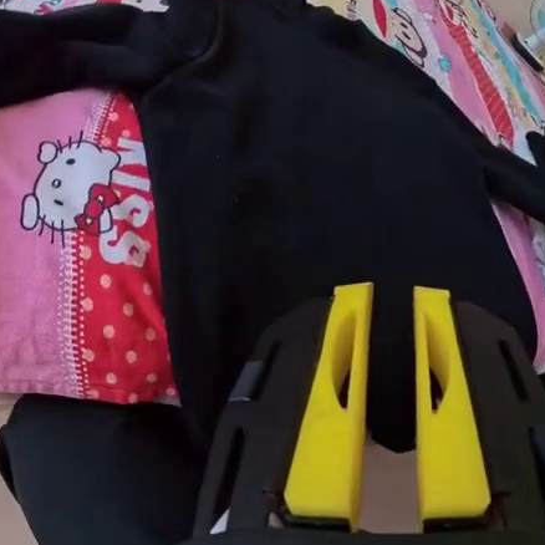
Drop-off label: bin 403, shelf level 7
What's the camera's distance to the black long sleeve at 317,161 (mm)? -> around 328 mm
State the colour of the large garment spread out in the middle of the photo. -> Black
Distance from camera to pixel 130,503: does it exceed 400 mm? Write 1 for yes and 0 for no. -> 0
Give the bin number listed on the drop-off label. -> The bin number is 403.
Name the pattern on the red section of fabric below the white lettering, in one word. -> Dots
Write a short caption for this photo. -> Gripper above a dark garment on colourful fabric
